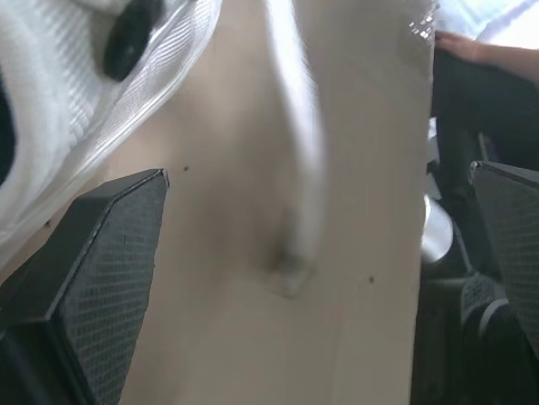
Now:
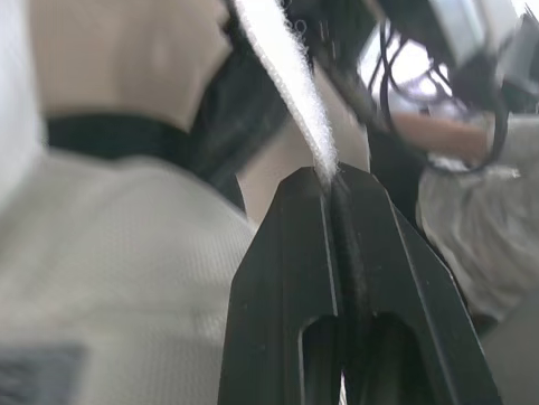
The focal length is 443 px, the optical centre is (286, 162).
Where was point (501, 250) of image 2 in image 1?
out of view
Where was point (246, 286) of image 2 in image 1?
on the gripper
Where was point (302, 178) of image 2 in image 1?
on the gripper
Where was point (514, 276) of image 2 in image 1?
out of view
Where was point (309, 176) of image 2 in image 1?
on the gripper
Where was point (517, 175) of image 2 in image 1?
out of view
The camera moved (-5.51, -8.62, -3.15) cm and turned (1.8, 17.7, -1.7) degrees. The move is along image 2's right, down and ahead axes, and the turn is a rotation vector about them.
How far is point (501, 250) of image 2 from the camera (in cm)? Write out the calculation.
Same point in image 1: out of view, so can't triangulate
Estimated depth ≈ 83.5 cm
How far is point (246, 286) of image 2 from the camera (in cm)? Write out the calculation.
Same point in image 1: it moves with the camera, so can't triangulate
Estimated depth ≈ 6.2 cm
